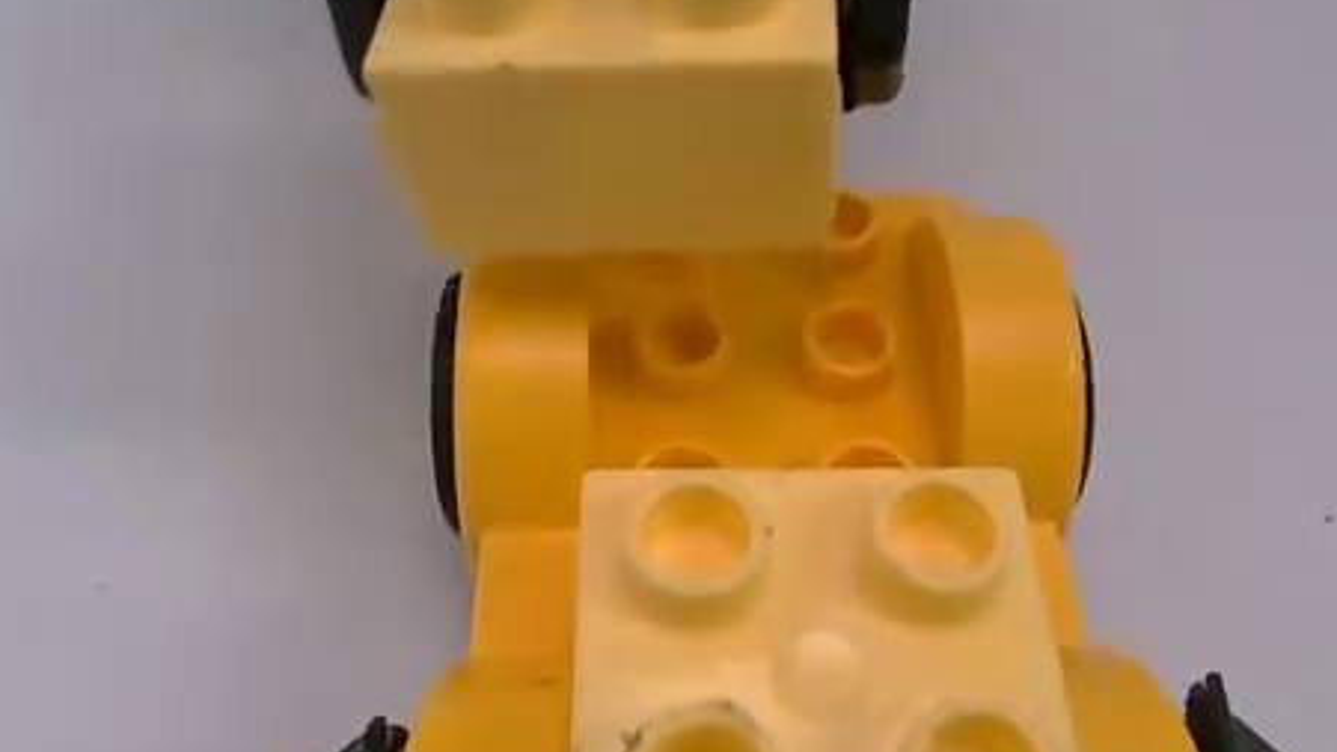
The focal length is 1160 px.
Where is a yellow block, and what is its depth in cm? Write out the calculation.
Location: (616, 167)
Endpoints: (379, 27), (836, 10)
Size in the image = sqrt((836 - 379)^2 + (27 - 10)^2) = 457 px
Physical size: about 3.2 cm
Depth = focal length * physical size / size in the image = 1160 * 3.2 / 457 = 8.1 cm
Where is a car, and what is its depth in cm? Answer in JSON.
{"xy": [521, 405], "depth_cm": 9.5}
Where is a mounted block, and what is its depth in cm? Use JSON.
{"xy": [821, 676], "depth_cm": 7.1}
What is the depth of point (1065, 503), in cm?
10.0
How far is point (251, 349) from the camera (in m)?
0.137
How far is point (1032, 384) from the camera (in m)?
0.098
